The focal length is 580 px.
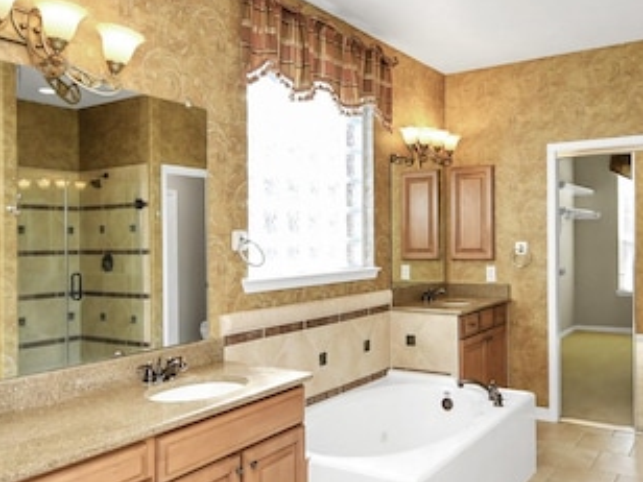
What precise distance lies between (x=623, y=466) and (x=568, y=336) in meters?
1.22

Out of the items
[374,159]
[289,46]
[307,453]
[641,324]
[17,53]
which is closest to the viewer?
[17,53]

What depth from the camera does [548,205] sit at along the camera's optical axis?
419 cm

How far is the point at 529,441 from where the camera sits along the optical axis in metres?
3.21

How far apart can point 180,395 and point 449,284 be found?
108 inches

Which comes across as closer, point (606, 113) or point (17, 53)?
point (17, 53)

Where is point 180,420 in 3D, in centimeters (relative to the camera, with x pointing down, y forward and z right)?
(57, 192, -44)

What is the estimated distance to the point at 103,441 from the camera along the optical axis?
1726 millimetres

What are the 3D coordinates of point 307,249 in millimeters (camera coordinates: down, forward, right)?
(49, 3491, -64)

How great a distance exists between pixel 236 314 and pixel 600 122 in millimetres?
2905

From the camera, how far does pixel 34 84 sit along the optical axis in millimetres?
2130

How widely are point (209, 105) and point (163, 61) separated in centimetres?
28

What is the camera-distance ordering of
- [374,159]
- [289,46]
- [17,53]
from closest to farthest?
[17,53] < [289,46] < [374,159]

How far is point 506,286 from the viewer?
173 inches

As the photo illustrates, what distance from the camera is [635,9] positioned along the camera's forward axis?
10.9ft

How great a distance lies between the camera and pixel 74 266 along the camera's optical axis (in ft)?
7.45

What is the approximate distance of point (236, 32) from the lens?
2.88m

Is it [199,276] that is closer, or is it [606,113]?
[199,276]

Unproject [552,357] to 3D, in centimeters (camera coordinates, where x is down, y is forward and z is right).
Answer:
(87, 418, 172)

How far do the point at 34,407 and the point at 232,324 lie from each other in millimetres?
934

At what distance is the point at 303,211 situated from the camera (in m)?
3.46

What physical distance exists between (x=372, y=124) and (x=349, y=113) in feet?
1.17

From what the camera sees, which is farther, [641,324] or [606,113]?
[641,324]
